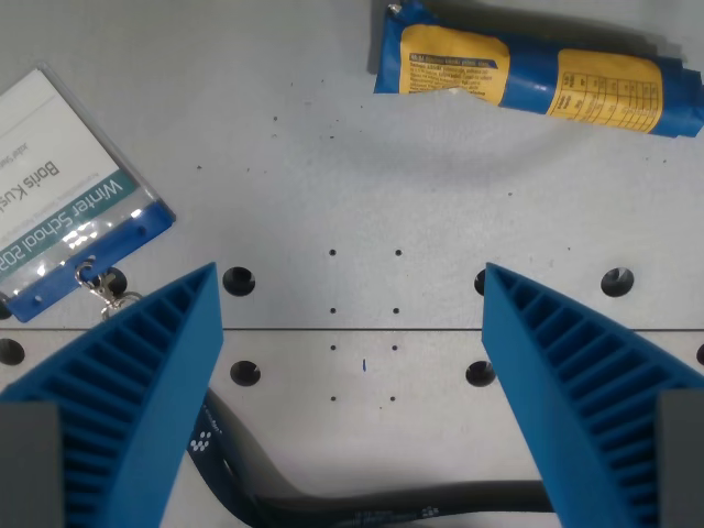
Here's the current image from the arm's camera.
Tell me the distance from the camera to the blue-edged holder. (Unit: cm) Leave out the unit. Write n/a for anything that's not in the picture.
34.7
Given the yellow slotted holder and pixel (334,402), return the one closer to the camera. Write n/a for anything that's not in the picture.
n/a
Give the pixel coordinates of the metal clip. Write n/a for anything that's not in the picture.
(105,289)
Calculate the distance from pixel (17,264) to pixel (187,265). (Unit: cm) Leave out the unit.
8.9
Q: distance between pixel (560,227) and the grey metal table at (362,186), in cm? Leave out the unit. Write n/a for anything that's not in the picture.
10.9
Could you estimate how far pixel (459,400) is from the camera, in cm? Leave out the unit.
40.7
